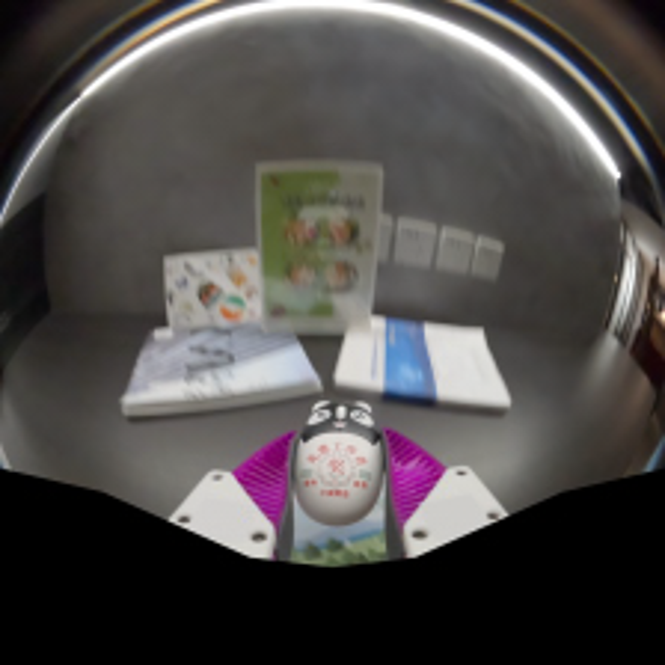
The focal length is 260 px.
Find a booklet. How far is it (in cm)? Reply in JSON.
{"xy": [316, 224], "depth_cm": 41.7}
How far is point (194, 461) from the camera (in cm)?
24.4
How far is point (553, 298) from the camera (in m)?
0.60
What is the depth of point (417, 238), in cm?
51.0
